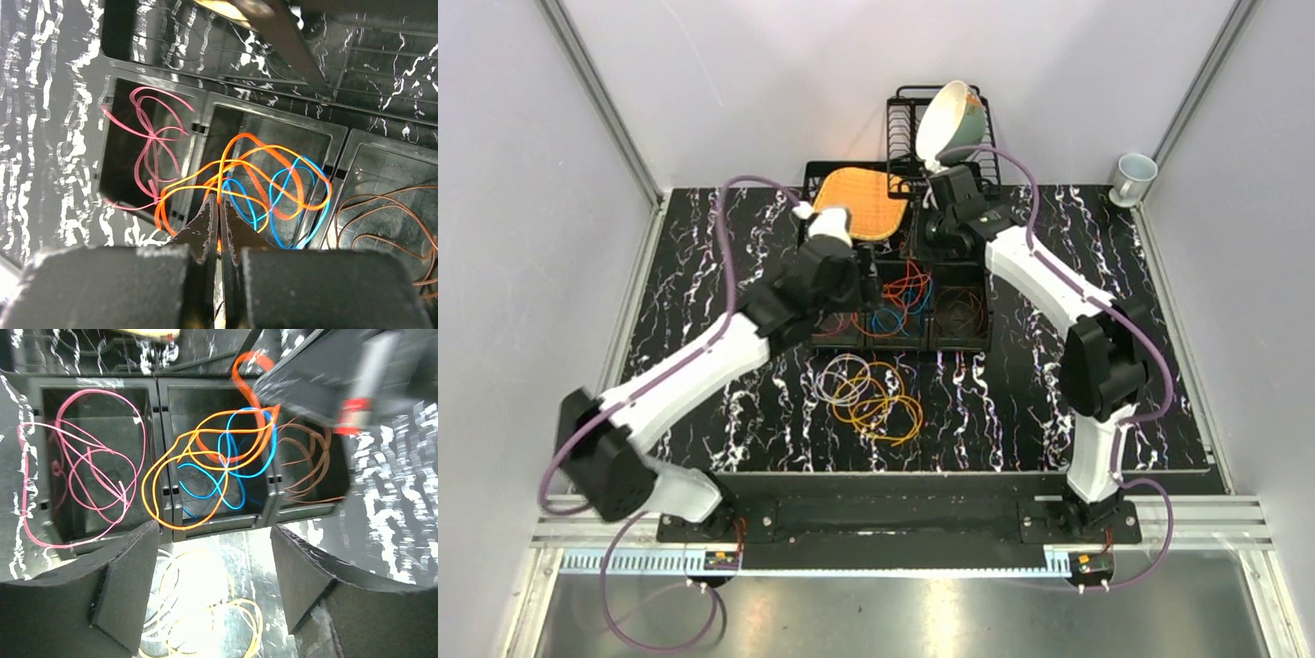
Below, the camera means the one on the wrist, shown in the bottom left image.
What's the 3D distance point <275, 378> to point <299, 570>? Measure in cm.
about 14.2 centimeters

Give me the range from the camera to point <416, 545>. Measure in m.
about 0.466 meters

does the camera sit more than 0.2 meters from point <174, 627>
yes

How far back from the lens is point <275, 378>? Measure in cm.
about 19.1 centimeters

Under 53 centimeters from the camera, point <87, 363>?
yes

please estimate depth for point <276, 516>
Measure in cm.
about 34.1 centimeters

